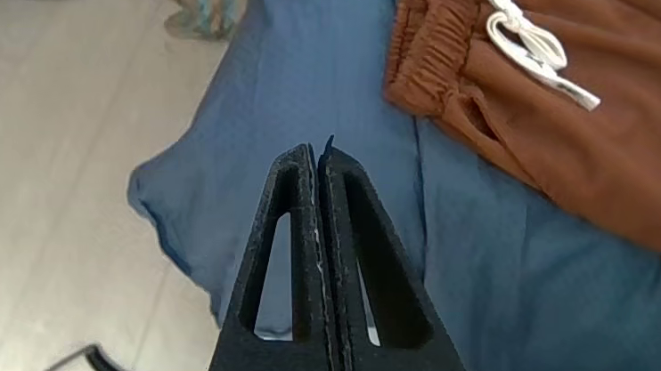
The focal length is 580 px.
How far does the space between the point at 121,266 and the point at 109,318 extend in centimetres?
8.9

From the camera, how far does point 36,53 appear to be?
3.537ft

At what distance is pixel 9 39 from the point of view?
1.082 meters

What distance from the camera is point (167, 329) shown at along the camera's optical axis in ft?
2.906

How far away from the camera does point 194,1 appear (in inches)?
46.12

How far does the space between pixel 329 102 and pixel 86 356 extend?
0.642m

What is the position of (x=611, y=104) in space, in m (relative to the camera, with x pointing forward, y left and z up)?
(0.397, -0.180, 0.053)

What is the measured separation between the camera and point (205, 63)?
115.4cm

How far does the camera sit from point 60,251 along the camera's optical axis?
912 millimetres

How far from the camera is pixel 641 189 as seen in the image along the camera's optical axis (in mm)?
382

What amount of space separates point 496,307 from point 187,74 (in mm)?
877

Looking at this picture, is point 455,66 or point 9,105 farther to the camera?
point 9,105

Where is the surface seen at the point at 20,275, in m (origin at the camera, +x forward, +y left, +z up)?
(0.880, 0.500, -0.145)

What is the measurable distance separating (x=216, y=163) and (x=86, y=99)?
0.782 meters

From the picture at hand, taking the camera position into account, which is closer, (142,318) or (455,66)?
(455,66)

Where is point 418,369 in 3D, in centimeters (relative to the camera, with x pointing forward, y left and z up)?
(7.9, -1.1, -2.5)

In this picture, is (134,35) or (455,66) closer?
(455,66)

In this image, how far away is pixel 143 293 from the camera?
90.7cm

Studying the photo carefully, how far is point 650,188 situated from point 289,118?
0.232 m

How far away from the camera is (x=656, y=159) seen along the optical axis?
39.0cm

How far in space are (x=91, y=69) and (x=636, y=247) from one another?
99.4cm
